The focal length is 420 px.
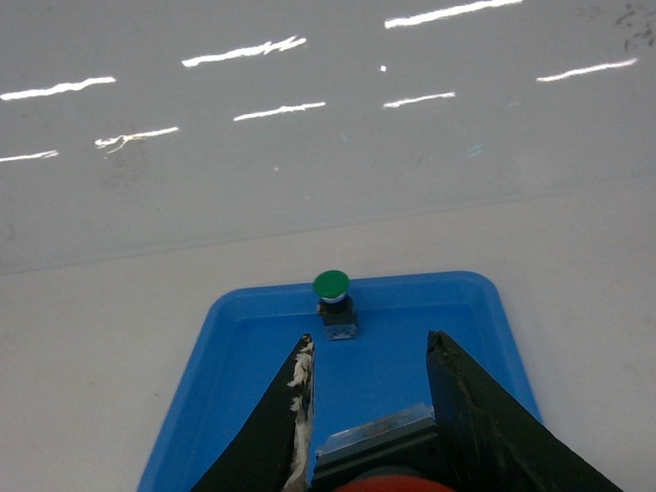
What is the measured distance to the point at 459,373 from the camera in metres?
0.081

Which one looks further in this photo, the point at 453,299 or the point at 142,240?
the point at 142,240

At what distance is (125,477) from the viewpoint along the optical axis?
0.373 metres

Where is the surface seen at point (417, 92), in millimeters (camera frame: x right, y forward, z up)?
(109, 573, 228)

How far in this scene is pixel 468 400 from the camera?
76 mm

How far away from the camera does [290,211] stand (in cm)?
64.6

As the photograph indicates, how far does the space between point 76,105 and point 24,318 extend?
0.322 metres

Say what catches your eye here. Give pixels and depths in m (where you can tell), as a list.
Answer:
- blue tray [492,338]: 0.398 m
- red button [395,484]

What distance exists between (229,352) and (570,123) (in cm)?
55.5

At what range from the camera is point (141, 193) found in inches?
25.51

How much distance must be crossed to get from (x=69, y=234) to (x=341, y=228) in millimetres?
463

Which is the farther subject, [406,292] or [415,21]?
[415,21]

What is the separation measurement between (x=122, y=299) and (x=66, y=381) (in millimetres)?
134

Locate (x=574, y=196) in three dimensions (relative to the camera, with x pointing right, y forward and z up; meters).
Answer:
(0.338, 0.588, 0.086)

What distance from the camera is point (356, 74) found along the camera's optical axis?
0.566 meters

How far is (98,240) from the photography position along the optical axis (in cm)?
68.6

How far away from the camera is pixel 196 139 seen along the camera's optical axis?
1.999ft

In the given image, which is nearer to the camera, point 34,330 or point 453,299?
point 453,299
